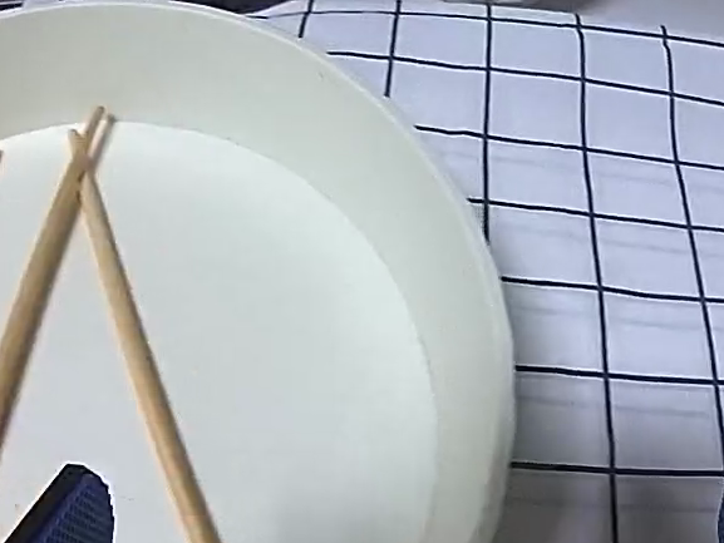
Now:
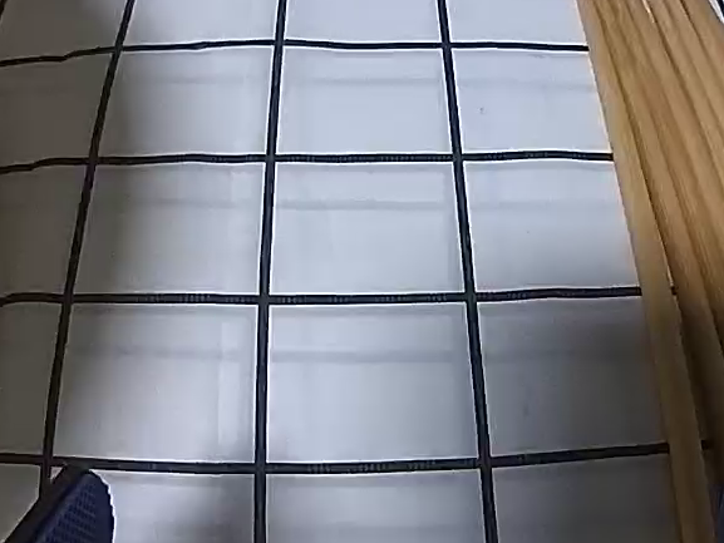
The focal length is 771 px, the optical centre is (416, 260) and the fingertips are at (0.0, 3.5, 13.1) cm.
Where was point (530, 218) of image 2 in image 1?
out of view
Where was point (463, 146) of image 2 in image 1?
[719, 375]
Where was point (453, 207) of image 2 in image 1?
[715, 416]
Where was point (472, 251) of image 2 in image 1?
out of view
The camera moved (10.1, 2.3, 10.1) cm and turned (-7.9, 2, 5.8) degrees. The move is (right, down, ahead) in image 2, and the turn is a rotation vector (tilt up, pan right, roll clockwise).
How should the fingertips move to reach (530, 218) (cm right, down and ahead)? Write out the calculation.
Same point in image 1: out of view, so can't triangulate
Depth ≈ 18.7 cm
Right of the camera = (x − centre x) × depth / focal length = (530 − 416) × 18.7 / 771 = 2.8 cm
Down from the camera = (y − centre y) × depth / focal length = (218 − 260) × 18.7 / 771 = -1.0 cm
From the fingertips = (right, down, depth) − fingertips = (2.8, -1.0, 18.7) − (0.0, 3.5, 13.1) = (2.8, -4.5, 5.6) cm
If I closed now, would that point be between the fingertips? no
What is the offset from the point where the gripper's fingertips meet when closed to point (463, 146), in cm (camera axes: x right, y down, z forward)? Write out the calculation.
Same point in image 1: (719, 375)
Lens distortion: too large to triangulate
Depth ≈ 19.6 cm
Right of the camera = (x − centre x) × depth / focal length = (463 − 416) × 19.6 / 771 = 1.2 cm
Down from the camera = (y − centre y) × depth / focal length = (146 − 260) × 19.6 / 771 = -2.9 cm
From the fingertips = (right, down, depth) − fingertips = (1.2, -2.9, 19.6) − (0.0, 3.5, 13.1) = (1.2, -6.4, 6.5) cm
If I closed now, would that point be between the fingertips? no
